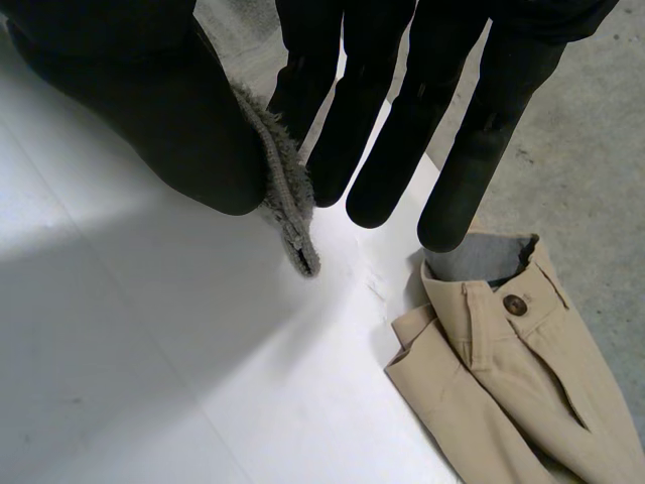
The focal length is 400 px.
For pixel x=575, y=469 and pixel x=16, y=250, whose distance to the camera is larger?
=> pixel x=575, y=469
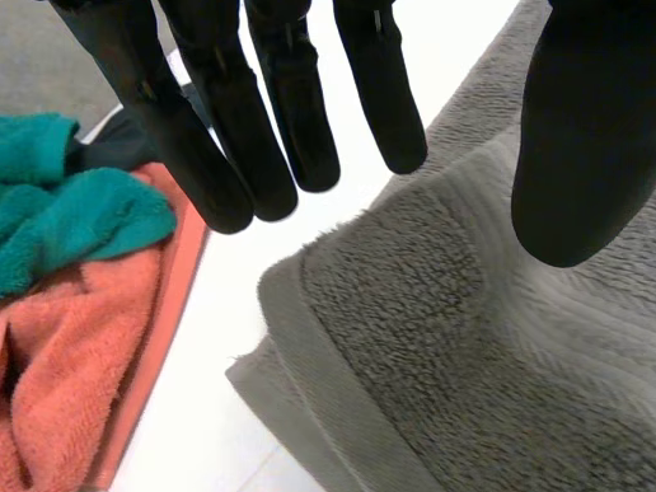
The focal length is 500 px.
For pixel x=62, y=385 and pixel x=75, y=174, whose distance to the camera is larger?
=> pixel x=75, y=174
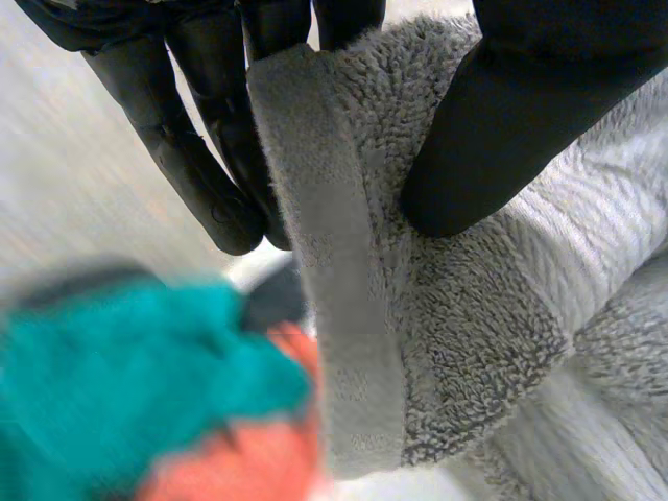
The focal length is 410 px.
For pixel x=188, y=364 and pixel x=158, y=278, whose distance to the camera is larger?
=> pixel x=158, y=278
